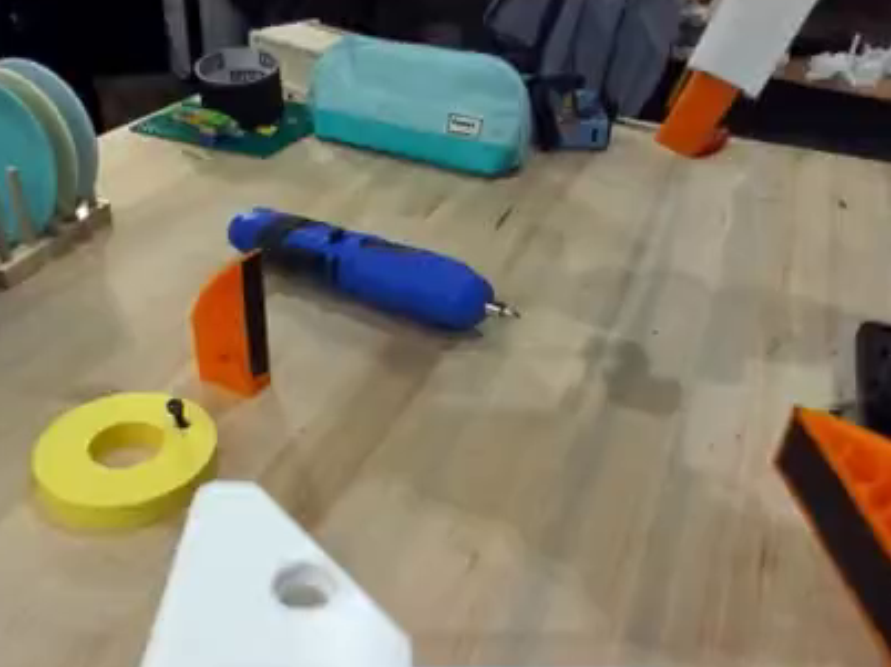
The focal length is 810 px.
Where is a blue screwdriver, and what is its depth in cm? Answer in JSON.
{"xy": [371, 267], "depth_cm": 52.9}
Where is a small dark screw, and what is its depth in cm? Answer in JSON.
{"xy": [173, 411], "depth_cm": 41.3}
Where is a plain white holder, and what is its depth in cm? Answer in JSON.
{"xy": [260, 628], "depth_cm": 12.0}
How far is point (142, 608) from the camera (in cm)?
34.3
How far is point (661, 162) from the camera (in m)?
0.815
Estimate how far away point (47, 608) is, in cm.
34.1
